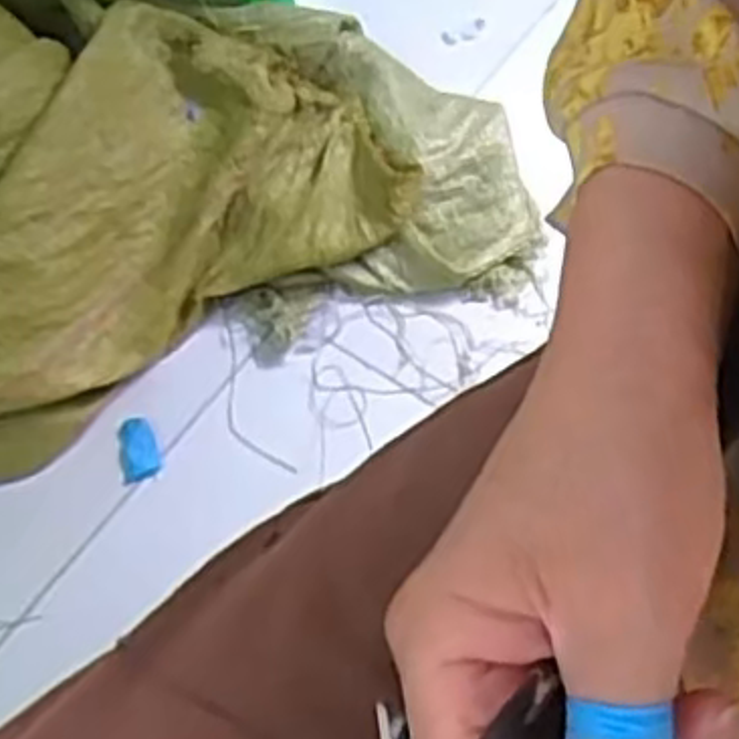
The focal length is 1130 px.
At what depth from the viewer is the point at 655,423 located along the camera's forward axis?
0.239 metres

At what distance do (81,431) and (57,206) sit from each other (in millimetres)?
181

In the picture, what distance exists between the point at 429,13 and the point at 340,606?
36.23 inches

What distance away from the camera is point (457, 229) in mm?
990

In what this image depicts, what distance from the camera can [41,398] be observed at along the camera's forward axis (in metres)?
0.932

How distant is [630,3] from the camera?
31.7 centimetres

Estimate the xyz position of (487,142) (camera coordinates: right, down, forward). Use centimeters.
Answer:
(10.5, -20.5, 99.9)

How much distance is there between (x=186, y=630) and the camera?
328 mm

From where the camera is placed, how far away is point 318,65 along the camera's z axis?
1039mm

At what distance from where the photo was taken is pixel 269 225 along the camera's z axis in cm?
96.6

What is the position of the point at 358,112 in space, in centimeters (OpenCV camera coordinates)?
(-1.0, -23.2, 100.7)

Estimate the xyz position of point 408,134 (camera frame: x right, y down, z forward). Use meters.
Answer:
(0.034, -0.207, 0.982)

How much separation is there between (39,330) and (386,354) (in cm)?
27.0

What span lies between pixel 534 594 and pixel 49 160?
76.9 centimetres

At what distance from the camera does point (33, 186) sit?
3.001ft

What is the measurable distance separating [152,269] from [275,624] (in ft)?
2.266

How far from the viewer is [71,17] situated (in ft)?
3.427
